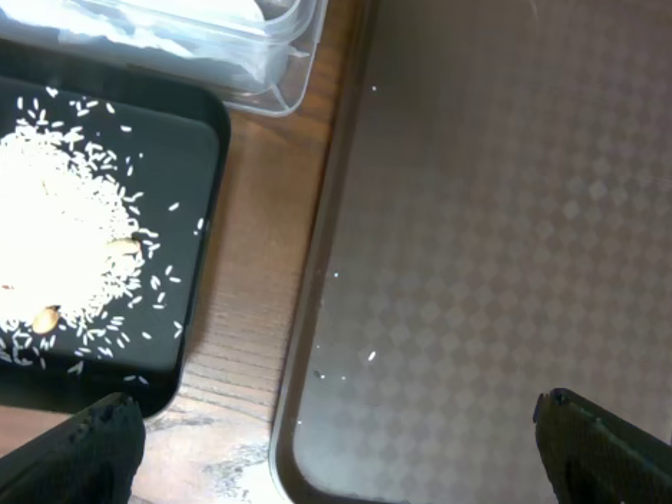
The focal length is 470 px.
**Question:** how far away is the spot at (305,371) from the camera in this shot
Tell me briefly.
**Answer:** 29.8cm from the camera.

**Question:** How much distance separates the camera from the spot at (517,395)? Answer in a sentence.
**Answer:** I'd estimate 31.9cm.

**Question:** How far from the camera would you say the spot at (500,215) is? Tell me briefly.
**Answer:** 32.0cm or so.

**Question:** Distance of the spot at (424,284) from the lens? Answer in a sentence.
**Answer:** The camera is 31.1cm from the spot at (424,284).

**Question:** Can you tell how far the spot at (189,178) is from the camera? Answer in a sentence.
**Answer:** I'd estimate 29.0cm.

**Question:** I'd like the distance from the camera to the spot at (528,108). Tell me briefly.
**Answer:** Estimated at 32.5cm.

